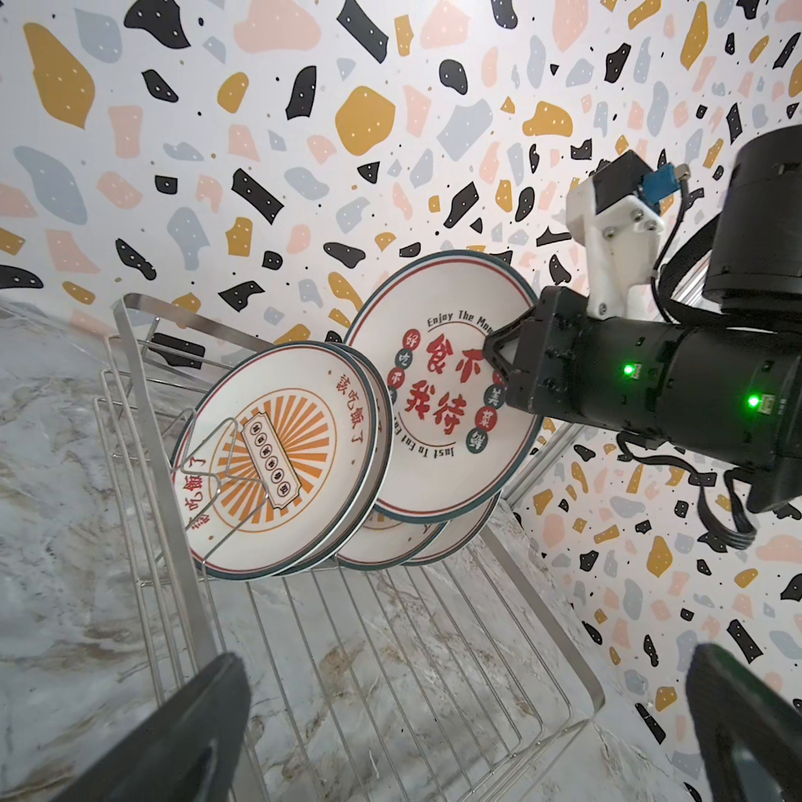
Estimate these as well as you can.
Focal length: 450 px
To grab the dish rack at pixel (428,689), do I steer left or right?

left

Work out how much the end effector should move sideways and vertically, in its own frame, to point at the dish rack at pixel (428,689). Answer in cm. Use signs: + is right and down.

[-3.2, 30.2]

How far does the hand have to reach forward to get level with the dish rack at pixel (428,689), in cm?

20.7

